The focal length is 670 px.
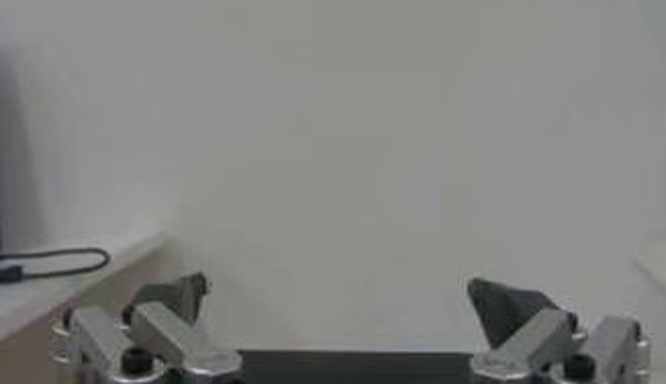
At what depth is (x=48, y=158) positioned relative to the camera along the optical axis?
2.553 ft

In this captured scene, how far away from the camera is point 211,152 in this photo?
73.6cm

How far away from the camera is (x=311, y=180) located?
28.18 inches

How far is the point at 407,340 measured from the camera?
72.2 cm

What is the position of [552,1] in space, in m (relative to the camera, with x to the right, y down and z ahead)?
(0.212, -0.184, 0.638)

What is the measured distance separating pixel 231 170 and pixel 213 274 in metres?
0.119

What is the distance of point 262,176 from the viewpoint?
28.62 inches

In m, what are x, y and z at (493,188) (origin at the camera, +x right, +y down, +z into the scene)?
(0.159, -0.004, 0.678)

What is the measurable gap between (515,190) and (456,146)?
7.2cm

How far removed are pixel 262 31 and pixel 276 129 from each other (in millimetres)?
106

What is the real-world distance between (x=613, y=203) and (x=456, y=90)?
184 mm

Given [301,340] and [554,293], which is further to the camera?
[301,340]

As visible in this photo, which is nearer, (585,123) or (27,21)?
(585,123)

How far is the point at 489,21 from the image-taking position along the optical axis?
65.4 centimetres

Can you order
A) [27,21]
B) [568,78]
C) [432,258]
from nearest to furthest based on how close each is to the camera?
[568,78]
[432,258]
[27,21]

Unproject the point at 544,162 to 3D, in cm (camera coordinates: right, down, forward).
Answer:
(20.6, -3.0, 66.3)

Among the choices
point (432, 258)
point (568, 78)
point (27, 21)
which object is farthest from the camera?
point (27, 21)

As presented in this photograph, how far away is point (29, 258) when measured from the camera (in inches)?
26.42

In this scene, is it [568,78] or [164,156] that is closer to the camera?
[568,78]

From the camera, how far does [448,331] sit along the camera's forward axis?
71.0 cm

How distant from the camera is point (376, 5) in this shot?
2.214 feet

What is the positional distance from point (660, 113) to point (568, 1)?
0.136 meters

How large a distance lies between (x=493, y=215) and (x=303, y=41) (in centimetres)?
26.3
